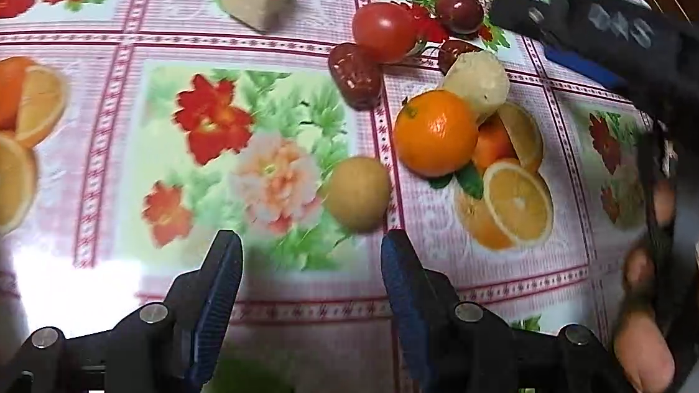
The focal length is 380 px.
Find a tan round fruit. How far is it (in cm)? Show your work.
Pixel: (359, 185)
Edge pixels: (344, 227), (370, 157)
Size in pixels = sqrt((370 - 344)**2 + (227 - 157)**2) = 75 px
Physical size ~ 2.8 cm
Depth = focal length * physical size / size in pixels = 380 * 2.8 / 75 = 14.2 cm
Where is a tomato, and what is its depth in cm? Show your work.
Pixel: (383, 25)
Edge pixels: (352, 32), (417, 32)
Size in pixels = 417 - 352 = 65 px
Physical size ~ 3.1 cm
Depth = focal length * physical size / size in pixels = 380 * 3.1 / 65 = 18.1 cm
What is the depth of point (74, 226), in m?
0.127
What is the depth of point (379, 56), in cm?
17.4
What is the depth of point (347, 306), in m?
0.135
